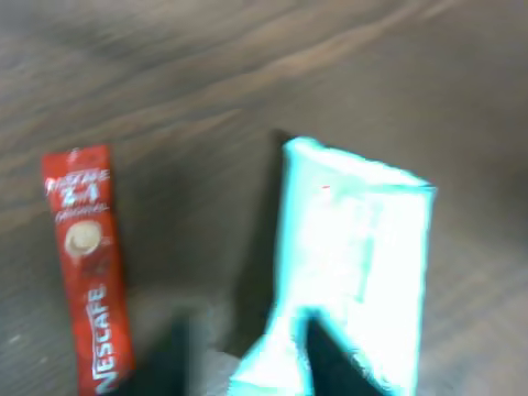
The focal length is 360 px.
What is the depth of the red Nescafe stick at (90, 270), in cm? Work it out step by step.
Real span ≈ 2.8 cm
Endpoints: (63, 274), (122, 267)
Span in the image = √((122 - 63)² + (274 - 267)²) = 59 px
Depth = focal length × real span / span in the image = 360 × 2.8 / 59 = 17.1 cm
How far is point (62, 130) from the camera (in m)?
0.20
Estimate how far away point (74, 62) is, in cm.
20.7
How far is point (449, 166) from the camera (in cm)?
20.6
